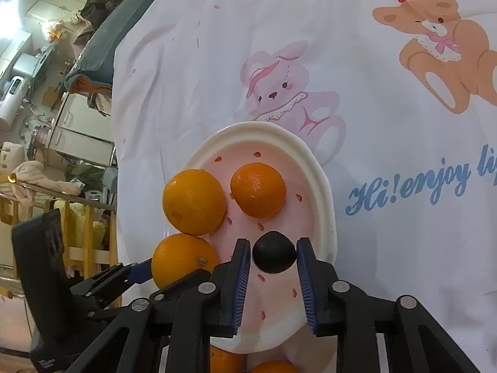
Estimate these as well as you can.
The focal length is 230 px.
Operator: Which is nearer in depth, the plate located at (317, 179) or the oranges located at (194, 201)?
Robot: The plate.
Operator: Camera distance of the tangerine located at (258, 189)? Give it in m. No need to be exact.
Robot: 0.16 meters.
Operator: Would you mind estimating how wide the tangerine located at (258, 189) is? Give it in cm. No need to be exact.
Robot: 4 centimeters.
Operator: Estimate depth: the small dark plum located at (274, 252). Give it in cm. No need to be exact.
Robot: 12 centimeters.
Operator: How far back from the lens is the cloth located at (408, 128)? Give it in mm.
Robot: 120 millimeters.
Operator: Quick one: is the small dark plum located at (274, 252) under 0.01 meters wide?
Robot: No.
